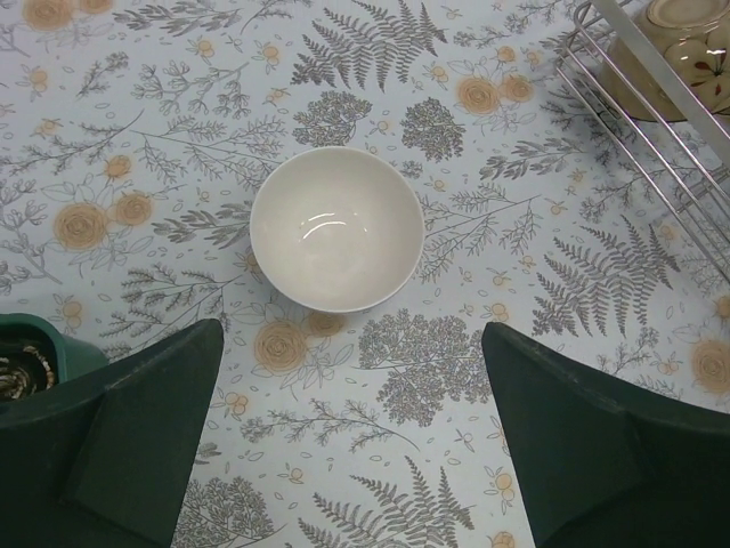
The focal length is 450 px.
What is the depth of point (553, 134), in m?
0.41
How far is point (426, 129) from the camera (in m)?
0.40
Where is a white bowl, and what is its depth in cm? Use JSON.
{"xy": [338, 231], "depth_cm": 36.6}
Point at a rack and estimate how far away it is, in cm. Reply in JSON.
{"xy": [703, 206], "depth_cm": 41.3}
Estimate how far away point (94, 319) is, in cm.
33.0
